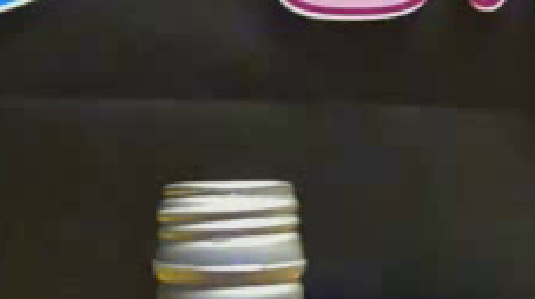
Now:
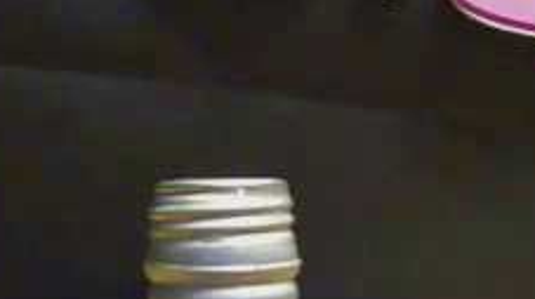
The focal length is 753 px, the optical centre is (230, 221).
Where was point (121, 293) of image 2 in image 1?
hidden
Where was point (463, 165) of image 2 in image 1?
out of view
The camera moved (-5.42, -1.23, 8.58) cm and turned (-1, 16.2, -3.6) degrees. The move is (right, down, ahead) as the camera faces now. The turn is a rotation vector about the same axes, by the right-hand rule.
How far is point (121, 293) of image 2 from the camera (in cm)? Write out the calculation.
In image 1: hidden, so can't triangulate
Estimated depth ~ 49.9 cm
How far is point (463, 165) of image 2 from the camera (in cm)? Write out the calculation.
In image 1: out of view, so can't triangulate
Estimated depth ~ 53.0 cm
